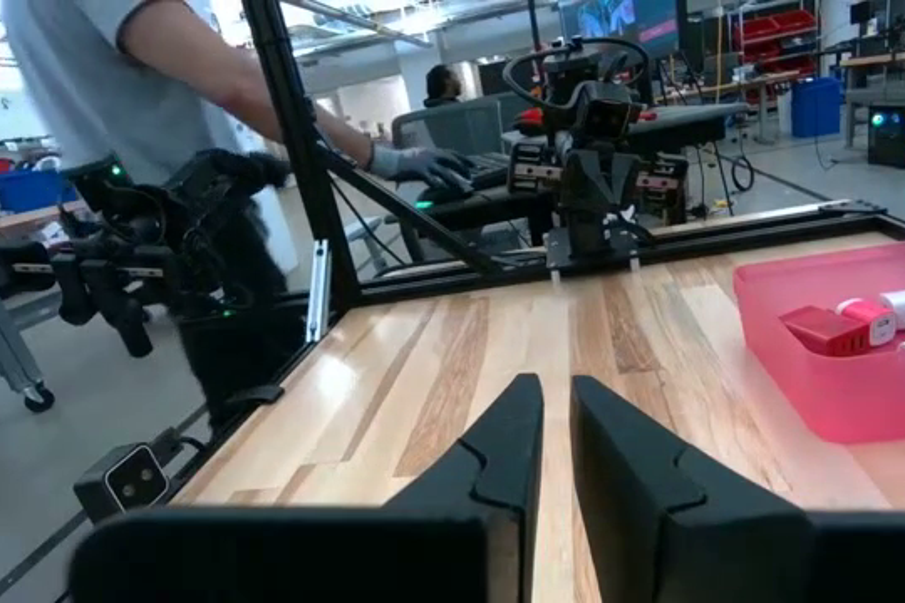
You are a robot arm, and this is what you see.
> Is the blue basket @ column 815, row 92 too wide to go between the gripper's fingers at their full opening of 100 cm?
no
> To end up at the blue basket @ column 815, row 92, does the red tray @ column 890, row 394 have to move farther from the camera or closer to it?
farther
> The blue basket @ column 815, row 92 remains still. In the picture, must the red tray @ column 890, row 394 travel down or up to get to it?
up
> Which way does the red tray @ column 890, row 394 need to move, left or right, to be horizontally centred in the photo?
left
